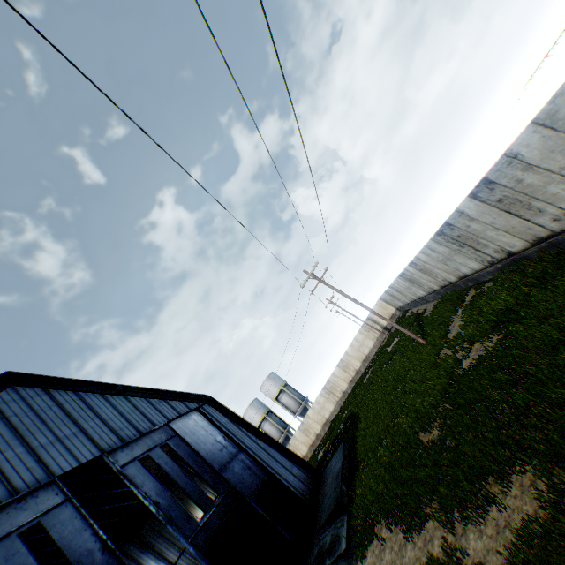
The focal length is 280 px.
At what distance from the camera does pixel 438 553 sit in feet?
23.7

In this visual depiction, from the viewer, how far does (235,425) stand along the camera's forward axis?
22469 millimetres

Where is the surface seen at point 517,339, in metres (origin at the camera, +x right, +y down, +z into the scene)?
(7.26, 1.76, 8.72)

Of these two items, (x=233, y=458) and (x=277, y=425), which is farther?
(x=277, y=425)

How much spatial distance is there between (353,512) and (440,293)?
16078mm

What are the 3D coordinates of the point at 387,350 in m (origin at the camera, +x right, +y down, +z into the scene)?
(12.00, 7.78, 32.12)

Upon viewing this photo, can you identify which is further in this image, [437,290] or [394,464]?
[437,290]

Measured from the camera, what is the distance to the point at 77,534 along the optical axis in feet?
32.4

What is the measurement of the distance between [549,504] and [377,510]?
24.2 feet

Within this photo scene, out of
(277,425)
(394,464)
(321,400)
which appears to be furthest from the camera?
(277,425)

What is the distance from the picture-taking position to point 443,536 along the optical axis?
718 cm

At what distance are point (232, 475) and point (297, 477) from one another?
6.15 meters

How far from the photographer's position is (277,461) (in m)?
21.3

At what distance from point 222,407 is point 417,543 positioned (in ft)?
58.5

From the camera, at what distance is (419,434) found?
1221 centimetres

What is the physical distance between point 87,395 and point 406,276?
23.6m

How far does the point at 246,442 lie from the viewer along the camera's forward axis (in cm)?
2117

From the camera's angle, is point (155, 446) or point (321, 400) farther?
point (321, 400)

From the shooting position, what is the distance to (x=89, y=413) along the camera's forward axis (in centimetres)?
1519

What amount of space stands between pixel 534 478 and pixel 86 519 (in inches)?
556

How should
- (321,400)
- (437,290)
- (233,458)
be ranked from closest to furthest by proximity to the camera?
1. (233,458)
2. (437,290)
3. (321,400)

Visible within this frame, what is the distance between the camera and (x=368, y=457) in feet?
50.8

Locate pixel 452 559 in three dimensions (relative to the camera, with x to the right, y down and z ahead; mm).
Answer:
(4021, 6548, 6684)
